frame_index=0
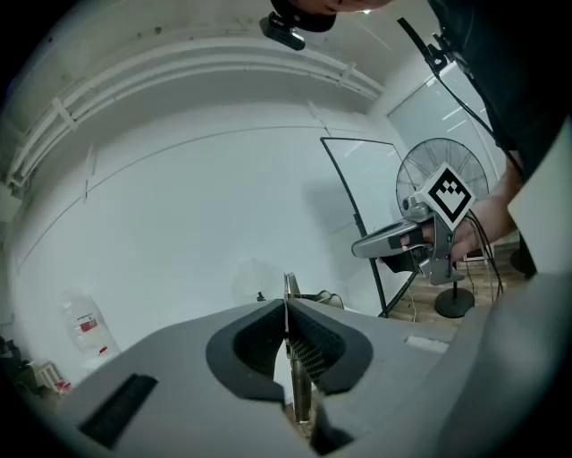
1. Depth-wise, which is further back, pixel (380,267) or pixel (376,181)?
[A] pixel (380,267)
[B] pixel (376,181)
[A] pixel (380,267)
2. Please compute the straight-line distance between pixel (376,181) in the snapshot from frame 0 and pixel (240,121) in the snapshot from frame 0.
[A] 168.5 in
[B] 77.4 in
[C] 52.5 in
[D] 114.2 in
[C] 52.5 in
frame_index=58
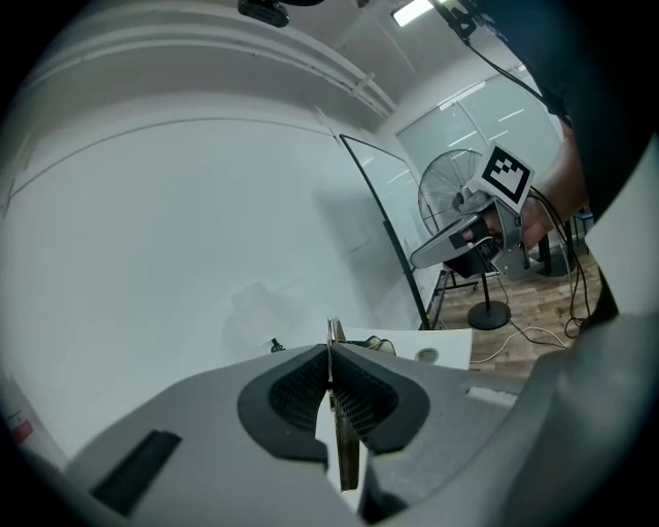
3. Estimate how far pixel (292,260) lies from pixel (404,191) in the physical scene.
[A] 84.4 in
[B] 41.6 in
[B] 41.6 in
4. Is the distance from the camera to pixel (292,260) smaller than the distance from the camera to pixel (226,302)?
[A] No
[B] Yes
[A] No
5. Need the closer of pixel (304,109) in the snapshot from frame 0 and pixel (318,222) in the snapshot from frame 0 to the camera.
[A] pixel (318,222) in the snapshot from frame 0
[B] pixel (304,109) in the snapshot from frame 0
[A] pixel (318,222) in the snapshot from frame 0
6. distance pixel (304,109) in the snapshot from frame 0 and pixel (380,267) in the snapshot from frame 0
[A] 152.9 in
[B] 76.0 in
[B] 76.0 in
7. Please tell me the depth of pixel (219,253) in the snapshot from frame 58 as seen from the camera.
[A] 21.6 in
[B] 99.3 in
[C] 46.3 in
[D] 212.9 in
[A] 21.6 in
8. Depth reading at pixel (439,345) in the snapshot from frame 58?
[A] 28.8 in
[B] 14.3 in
[B] 14.3 in
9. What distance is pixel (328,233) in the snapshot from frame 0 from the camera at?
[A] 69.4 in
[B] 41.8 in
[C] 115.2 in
[B] 41.8 in
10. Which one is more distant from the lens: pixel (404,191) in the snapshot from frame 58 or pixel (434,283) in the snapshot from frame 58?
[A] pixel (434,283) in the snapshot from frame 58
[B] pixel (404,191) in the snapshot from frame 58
[A] pixel (434,283) in the snapshot from frame 58
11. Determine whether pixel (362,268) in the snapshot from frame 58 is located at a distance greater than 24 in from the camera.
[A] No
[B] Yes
[B] Yes
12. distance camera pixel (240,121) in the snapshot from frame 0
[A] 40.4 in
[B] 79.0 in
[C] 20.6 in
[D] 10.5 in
[A] 40.4 in
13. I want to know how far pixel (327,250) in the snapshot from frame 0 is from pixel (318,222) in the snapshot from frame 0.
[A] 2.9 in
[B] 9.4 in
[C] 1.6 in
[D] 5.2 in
[B] 9.4 in
